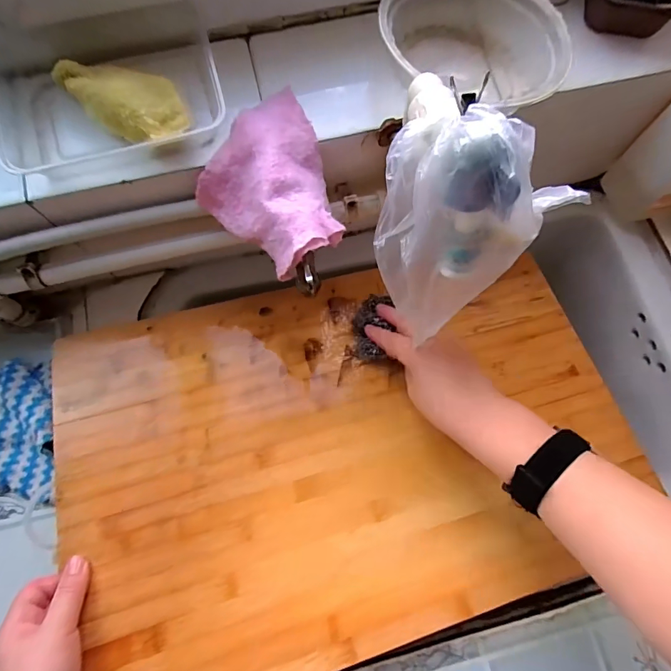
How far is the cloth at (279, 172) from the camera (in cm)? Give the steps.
Edge pixels: (238, 114), (336, 245)
Physical span ≈ 13.4 cm
Span in the image = √((336 − 238)² + (245 − 114)²) = 164 px
Focal length ≈ 420 px
Distance = focal length × physical span ÷ span in the image = 420 × 13.4 ÷ 164 = 34.3 cm
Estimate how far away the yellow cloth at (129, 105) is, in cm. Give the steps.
Edge pixels: (56, 84), (189, 113)
Physical span ≈ 10.8 cm
Span in the image = √((189 − 56)² + (113 − 84)²) = 136 px
Distance = focal length × physical span ÷ span in the image = 420 × 10.8 ÷ 136 = 33.4 cm
